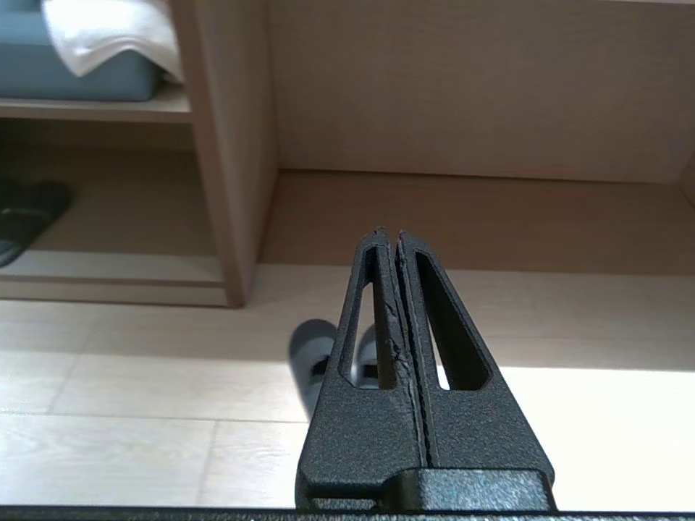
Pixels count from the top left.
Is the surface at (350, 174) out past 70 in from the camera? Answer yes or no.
no
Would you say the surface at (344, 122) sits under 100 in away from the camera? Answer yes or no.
yes
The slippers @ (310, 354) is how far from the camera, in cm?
around 81.2 cm
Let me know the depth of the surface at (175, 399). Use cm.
around 82.0 cm
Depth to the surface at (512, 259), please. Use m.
around 1.086 m
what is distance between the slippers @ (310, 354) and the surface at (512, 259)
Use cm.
around 55.3 cm
